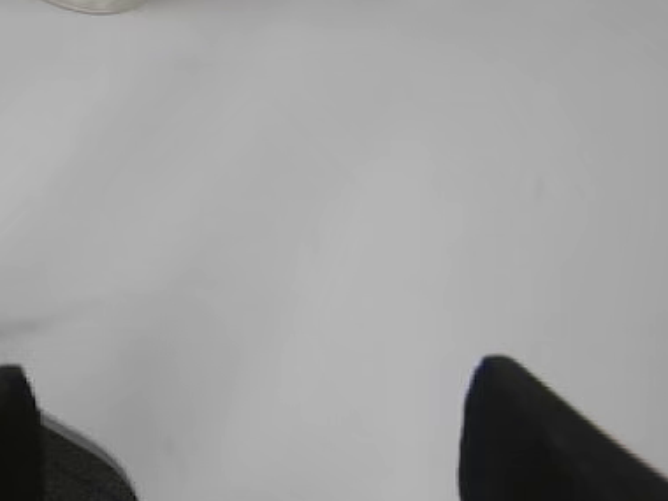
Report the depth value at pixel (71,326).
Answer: Roughly 34.0cm.
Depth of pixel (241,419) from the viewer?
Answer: Around 32.2cm.
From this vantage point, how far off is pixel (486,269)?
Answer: It's roughly 36.8cm from the lens.
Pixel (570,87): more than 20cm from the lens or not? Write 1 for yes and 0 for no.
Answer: 1
